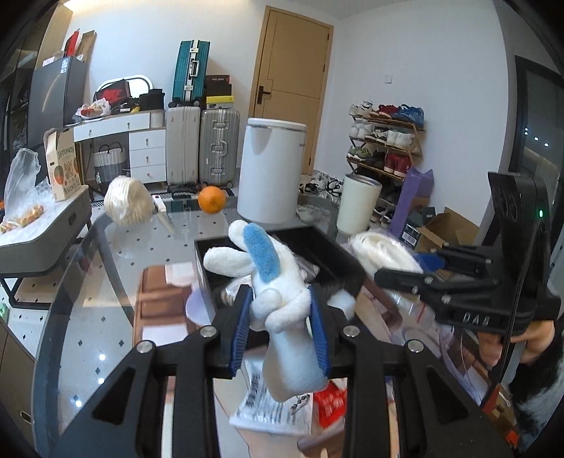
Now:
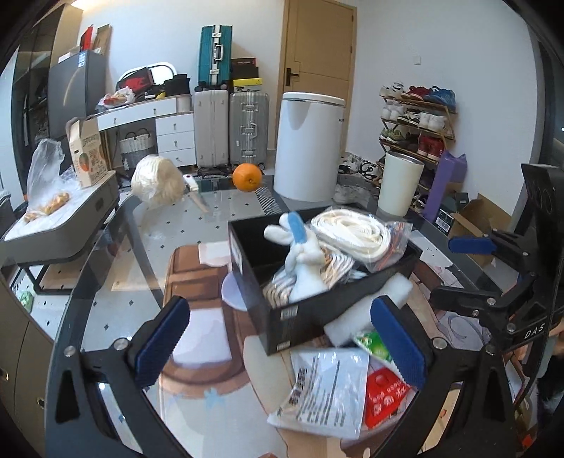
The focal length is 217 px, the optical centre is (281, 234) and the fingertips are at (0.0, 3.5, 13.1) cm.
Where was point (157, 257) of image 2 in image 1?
[128, 274]
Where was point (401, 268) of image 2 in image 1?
[347, 283]
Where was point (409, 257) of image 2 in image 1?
[353, 273]
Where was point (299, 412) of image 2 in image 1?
[255, 413]
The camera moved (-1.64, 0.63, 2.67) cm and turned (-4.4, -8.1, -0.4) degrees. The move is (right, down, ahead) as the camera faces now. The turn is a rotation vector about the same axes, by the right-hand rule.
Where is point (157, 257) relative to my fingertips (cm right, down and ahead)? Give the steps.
In image 1: (128, 274)
Lens distortion: too large to triangulate
Estimated depth ~ 27.3 cm
Right of the camera ~ -17.6 cm
Down from the camera ~ 3.3 cm
Offset = (right, down, depth) - fingertips = (-17.6, 3.3, 27.3) - (0.0, 3.5, 13.1) = (-17.6, -0.2, 14.2) cm
Between the fingers? no
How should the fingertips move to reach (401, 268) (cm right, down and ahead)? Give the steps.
In image 1: (347, 283)
Lens distortion: too large to triangulate
Estimated depth ~ 19.0 cm
Right of the camera ~ 12.0 cm
Down from the camera ~ 3.4 cm
Offset = (right, down, depth) - fingertips = (12.0, 3.4, 19.0) - (0.0, 3.5, 13.1) = (12.0, -0.1, 5.9) cm
Between the fingers? no
